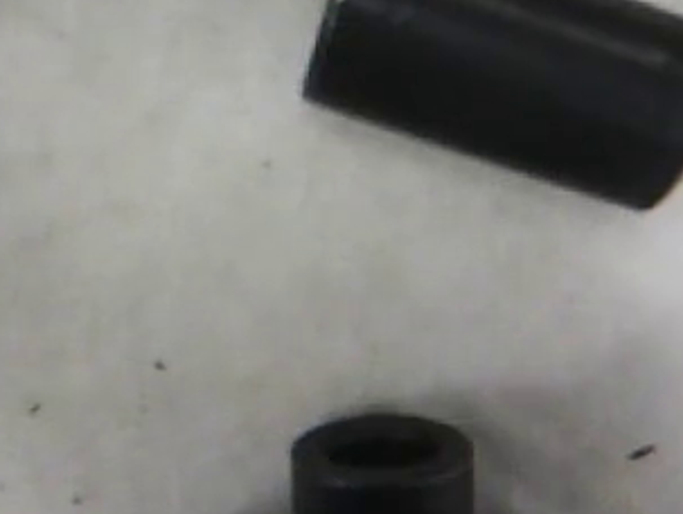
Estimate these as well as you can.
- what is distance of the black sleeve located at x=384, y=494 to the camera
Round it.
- It's about 10 cm away.
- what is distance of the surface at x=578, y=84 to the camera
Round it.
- It's about 9 cm away.
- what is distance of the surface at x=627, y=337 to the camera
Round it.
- It's about 11 cm away.
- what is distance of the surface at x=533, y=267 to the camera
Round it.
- It's about 11 cm away.
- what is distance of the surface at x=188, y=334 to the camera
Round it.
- It's about 11 cm away.
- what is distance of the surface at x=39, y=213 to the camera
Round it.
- It's about 10 cm away.
